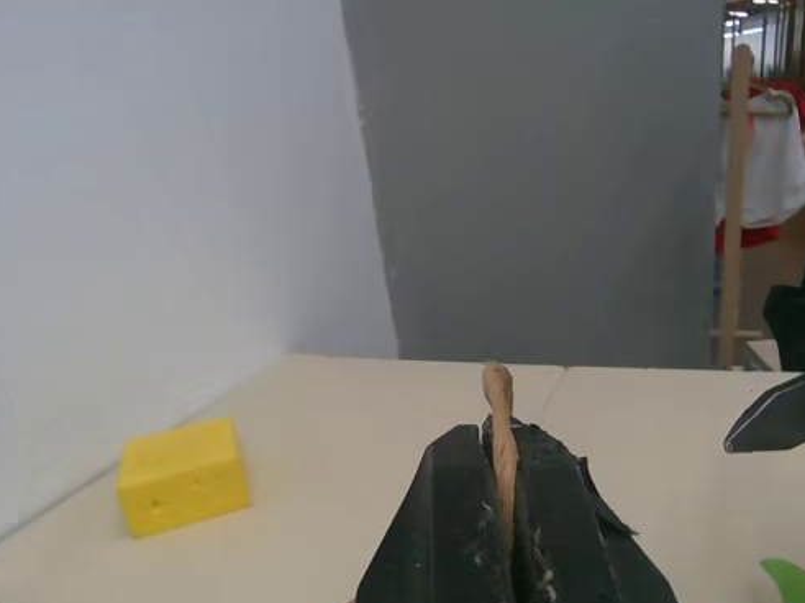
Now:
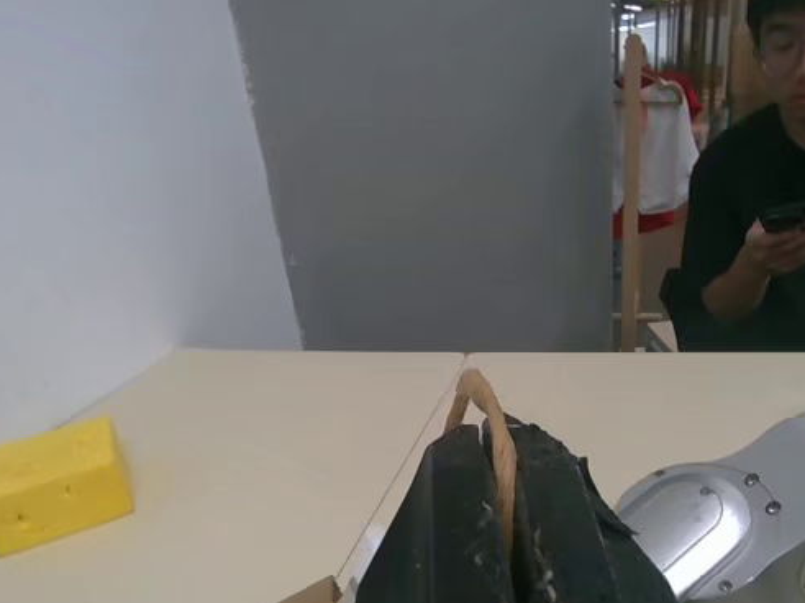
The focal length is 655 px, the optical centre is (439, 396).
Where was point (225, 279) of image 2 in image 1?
[331, 289]
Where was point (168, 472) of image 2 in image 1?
[281, 470]
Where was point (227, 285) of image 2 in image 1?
[333, 296]
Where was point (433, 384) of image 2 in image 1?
[532, 396]
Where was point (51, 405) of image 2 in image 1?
[177, 403]
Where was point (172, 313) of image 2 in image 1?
[284, 321]
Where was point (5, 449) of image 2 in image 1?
[142, 442]
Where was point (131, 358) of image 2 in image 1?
[246, 362]
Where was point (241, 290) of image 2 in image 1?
[346, 301]
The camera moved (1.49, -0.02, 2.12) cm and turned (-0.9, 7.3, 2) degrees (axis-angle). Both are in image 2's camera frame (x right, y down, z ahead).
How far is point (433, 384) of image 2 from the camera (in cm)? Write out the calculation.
Same point in image 1: (532, 396)
Lens distortion: small
Without the rotation = (532, 396) rotated by (0.9, -7.3, -2) degrees = (448, 384)
Shift in x = 448 - 433 = 15 px
Pixels from centre = 448 - 439 = 9 px
Depth = (focal length · move right - pixels from centre · move ahead) / shift = (655 · 1.49 - 9 · 2.12) / 15 = (975.95 - 19.08) / 15 = 956.87 / 15 = 63.8 cm
